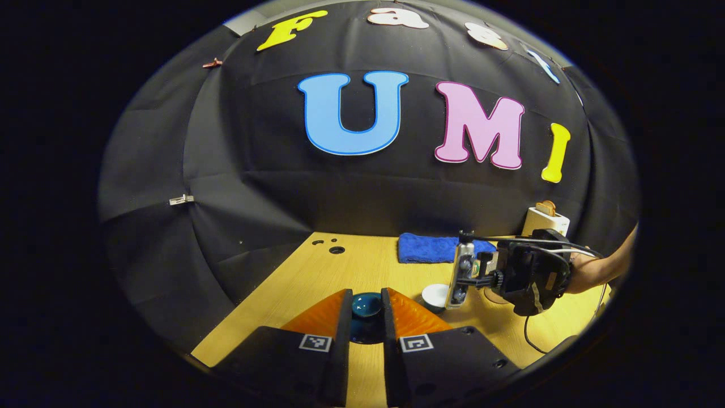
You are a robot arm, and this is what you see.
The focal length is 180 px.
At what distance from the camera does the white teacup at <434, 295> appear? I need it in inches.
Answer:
12.6 in
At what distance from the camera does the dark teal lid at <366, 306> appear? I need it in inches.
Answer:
4.3 in
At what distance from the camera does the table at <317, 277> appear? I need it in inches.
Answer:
17.3 in
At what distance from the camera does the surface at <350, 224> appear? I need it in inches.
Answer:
27.0 in
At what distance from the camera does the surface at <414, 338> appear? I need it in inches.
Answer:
2.4 in
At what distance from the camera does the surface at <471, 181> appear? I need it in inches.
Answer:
20.7 in
